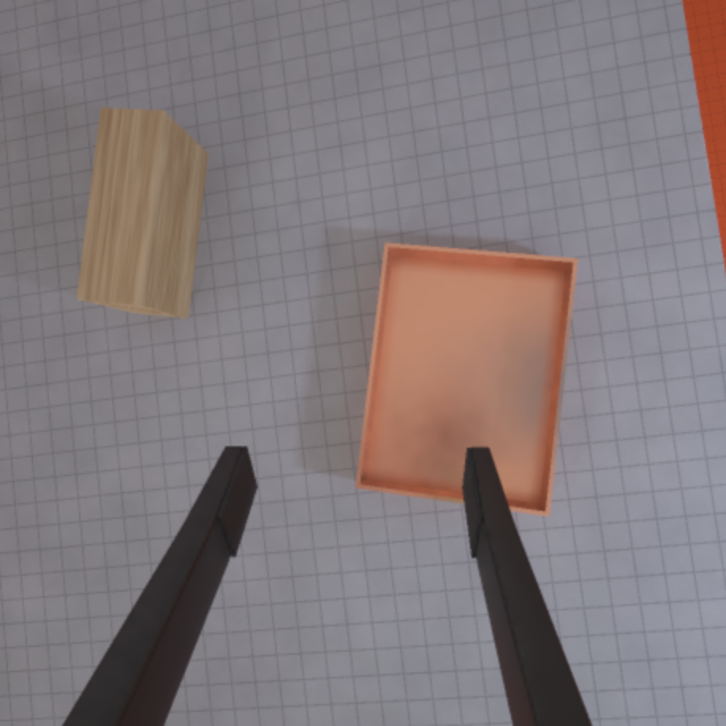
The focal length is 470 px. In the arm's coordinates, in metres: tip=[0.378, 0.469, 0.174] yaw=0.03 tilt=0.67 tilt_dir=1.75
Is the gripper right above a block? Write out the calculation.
Block: at (143, 214)
Going straight down, the gripper lands at: (425, 415)
Offset right in the picture: about -0.203 m
Offset up in the picture: about 0.148 m
Picture right, in the arm's axes = (cos(yaw), sin(yaw)) = (cos(0.03), sin(0.03)) = (1.000, 0.030)
Picture up, in the arm's axes = (-sin(yaw), cos(yaw)) = (-0.030, 1.000)
Move = offset right * picture right + offset up * picture up = -0.203 * (1.000, 0.030) + 0.148 * (-0.030, 1.000) = (-0.207, 0.142) m
Target = tip + move = (0.378, 0.469) + (-0.207, 0.142) = (0.171, 0.611) m
Distance to move = sqrt((-0.207)^2 + 0.142^2) = 0.251 m
Lined up (within 0.02 m)? 0.251 >= 0.02, so no
